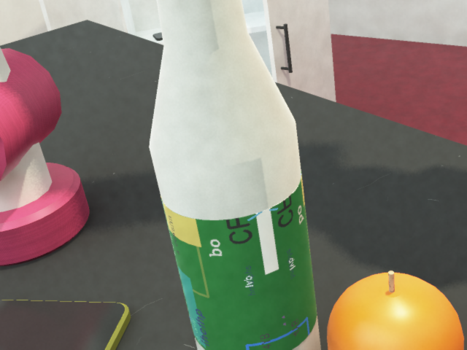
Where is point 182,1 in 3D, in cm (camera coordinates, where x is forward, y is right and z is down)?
(21.6, -1.8, -6.0)

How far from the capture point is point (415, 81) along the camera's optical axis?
2821mm

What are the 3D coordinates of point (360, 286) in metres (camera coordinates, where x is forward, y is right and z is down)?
(0.289, 0.058, 0.051)

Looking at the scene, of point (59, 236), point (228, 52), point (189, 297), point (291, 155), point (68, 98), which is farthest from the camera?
point (68, 98)

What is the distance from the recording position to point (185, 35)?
22.2 cm

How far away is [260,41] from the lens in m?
2.162

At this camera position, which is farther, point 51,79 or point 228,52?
point 51,79

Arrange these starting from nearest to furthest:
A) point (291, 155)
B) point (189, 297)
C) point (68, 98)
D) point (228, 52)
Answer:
1. point (228, 52)
2. point (291, 155)
3. point (189, 297)
4. point (68, 98)

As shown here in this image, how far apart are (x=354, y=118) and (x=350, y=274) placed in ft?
0.739

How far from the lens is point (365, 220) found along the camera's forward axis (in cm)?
42.9

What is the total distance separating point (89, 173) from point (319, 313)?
0.278m

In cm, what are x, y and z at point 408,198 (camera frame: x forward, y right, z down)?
(44.4, 12.4, 1.7)

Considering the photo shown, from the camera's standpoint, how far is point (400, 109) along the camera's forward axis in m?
2.590

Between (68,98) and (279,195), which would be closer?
(279,195)

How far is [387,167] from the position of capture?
1.597ft

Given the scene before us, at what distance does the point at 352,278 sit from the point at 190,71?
201 mm

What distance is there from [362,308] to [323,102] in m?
0.365

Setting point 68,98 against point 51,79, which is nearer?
point 51,79

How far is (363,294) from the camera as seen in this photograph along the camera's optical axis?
28.2 centimetres

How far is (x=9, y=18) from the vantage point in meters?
2.631

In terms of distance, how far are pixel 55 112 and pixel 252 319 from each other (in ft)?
0.864

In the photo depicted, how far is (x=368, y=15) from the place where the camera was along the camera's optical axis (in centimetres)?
339.9

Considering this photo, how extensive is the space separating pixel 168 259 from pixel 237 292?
0.565 ft
